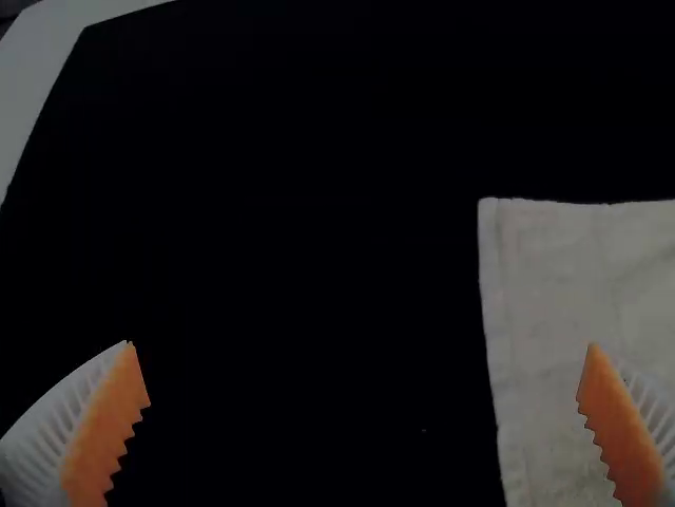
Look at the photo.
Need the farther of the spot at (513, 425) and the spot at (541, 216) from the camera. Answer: spot at (541, 216)
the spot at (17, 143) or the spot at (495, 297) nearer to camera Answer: spot at (495, 297)
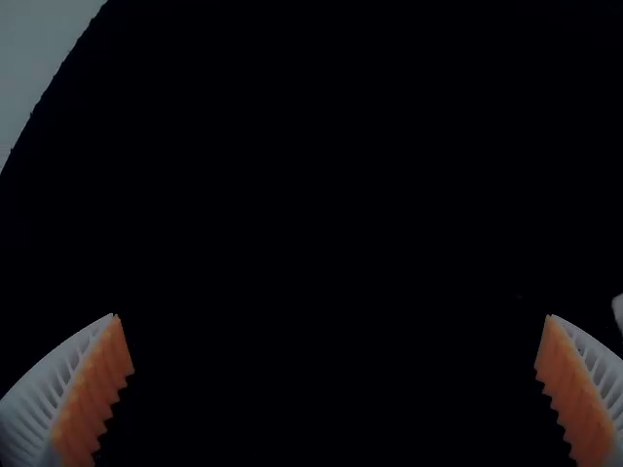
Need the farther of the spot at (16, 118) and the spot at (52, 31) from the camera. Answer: spot at (52, 31)
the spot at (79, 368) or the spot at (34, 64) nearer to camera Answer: spot at (79, 368)
